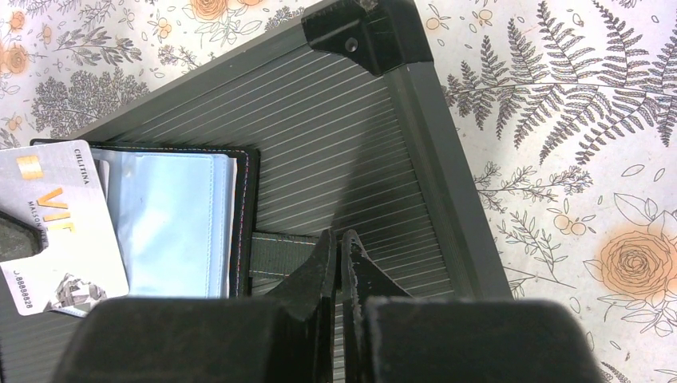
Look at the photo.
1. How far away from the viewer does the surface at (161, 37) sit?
~0.301 m.
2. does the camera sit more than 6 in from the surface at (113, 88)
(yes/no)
Yes.
